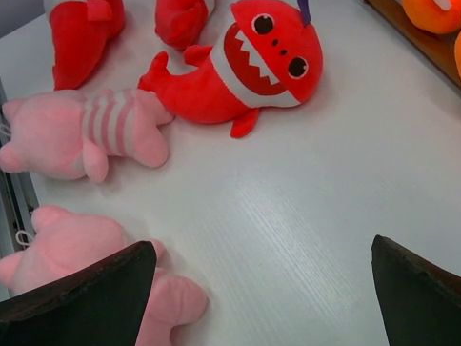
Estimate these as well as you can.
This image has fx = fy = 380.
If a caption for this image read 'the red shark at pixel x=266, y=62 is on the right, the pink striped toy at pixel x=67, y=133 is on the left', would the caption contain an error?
no
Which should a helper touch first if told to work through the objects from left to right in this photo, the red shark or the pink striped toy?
the pink striped toy
